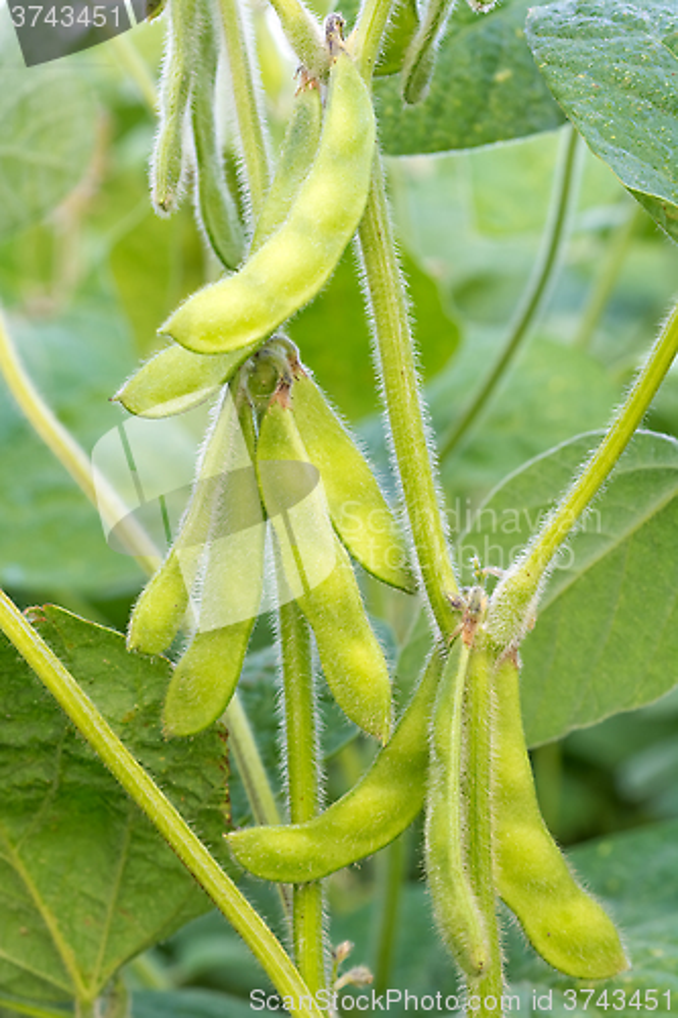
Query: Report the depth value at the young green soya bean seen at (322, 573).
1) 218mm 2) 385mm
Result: 1
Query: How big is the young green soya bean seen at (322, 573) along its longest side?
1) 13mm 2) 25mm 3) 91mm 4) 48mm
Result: 4
